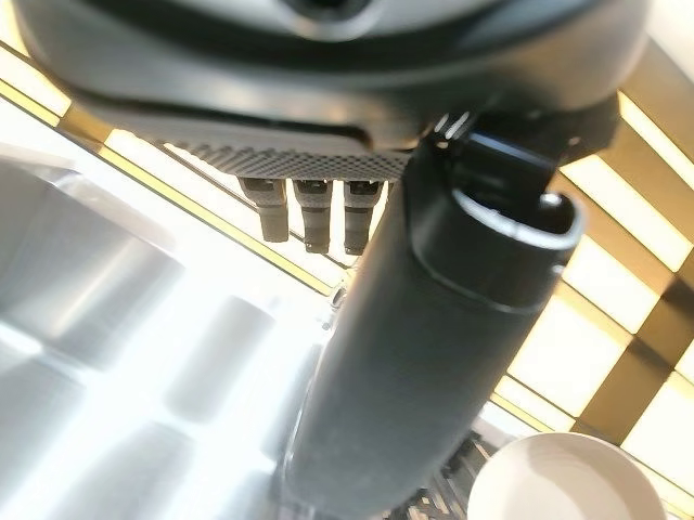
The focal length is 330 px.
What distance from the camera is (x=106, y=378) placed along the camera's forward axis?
1.461 ft

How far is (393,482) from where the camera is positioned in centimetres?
8.4

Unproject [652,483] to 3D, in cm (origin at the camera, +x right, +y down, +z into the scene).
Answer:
(30.1, 21.7, 34.2)

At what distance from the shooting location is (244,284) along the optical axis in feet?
1.473

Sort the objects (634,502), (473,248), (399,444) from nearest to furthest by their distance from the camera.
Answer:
(473,248)
(399,444)
(634,502)

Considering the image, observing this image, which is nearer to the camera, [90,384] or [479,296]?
[479,296]

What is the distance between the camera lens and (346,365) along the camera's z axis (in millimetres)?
73

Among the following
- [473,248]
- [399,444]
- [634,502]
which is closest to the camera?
[473,248]

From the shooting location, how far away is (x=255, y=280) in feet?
1.483

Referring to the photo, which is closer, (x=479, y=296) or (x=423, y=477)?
(x=479, y=296)

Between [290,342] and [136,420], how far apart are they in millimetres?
214

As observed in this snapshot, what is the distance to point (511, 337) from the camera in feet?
0.204

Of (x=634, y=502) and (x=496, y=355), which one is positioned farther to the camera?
(x=634, y=502)

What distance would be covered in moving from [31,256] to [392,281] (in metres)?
0.520

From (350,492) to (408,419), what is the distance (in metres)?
0.035

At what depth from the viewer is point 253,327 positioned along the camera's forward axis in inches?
18.18

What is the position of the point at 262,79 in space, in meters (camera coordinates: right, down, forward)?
(-0.013, -0.027, 0.046)

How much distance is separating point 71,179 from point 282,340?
321 millimetres

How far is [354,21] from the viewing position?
41mm

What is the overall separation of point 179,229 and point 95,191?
0.102 m

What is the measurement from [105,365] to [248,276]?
22.0 centimetres

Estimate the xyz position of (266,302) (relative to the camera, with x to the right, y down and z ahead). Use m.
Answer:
(-0.130, 0.041, 0.459)

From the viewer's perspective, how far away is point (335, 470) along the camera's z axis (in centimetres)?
8.7
